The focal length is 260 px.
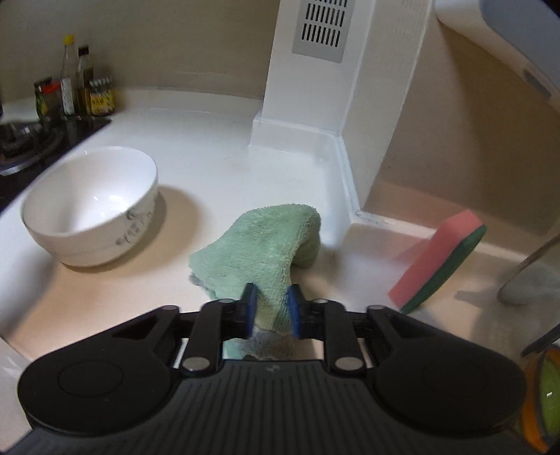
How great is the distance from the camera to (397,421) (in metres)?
0.040

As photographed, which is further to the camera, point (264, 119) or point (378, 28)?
point (264, 119)

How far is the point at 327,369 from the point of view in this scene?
6.0cm

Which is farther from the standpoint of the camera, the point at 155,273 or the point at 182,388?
the point at 155,273

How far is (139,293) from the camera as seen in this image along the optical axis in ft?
0.753

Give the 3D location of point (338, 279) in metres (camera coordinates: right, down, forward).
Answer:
(0.072, 0.057, 0.284)

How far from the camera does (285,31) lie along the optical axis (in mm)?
346

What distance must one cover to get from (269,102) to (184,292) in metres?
0.357

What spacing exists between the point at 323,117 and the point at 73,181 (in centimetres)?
41.5

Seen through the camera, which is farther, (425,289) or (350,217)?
(350,217)

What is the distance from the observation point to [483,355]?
0.164ft

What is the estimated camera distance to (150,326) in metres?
0.079

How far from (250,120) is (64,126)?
0.498m

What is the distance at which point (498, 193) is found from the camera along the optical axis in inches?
8.87

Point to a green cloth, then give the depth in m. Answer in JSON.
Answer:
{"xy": [259, 252], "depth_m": 0.167}

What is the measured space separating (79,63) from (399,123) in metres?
0.730

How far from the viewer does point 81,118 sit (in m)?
0.517

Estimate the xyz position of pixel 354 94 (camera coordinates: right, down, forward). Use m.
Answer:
(0.136, -0.226, 0.388)
